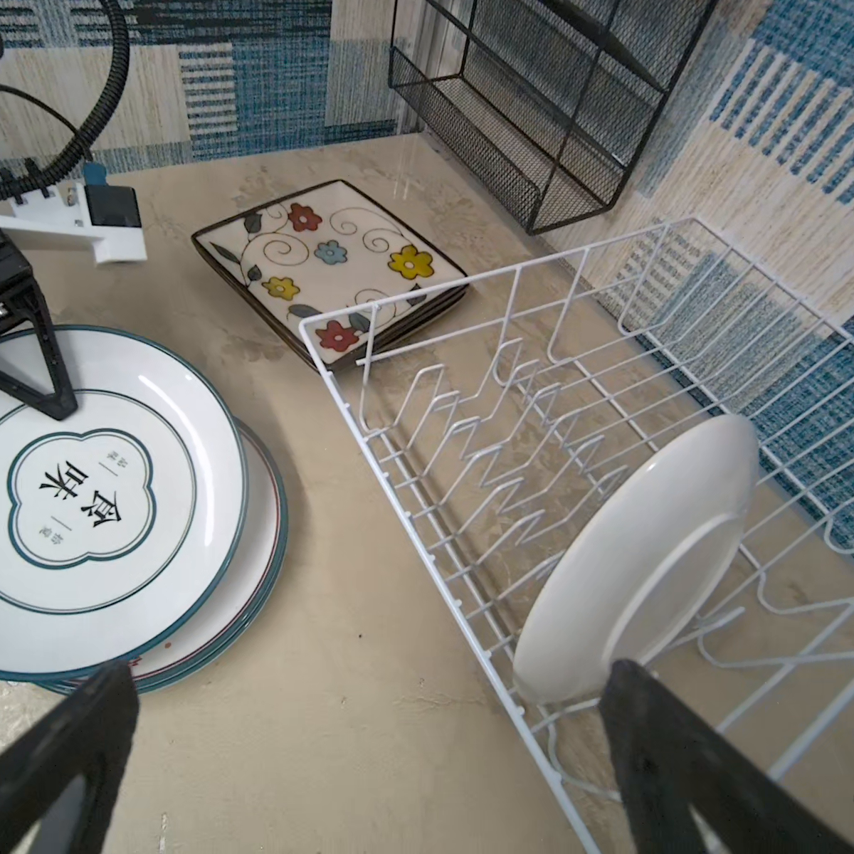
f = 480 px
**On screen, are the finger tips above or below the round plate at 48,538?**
Below.

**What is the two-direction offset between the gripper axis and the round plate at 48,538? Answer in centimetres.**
Left by 20.6 cm; down by 10.9 cm.

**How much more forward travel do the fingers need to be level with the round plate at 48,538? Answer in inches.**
Approx. 7.0 in.

